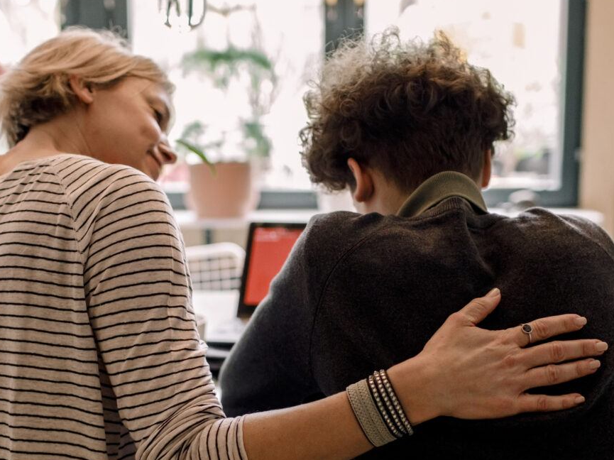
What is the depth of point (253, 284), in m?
1.983
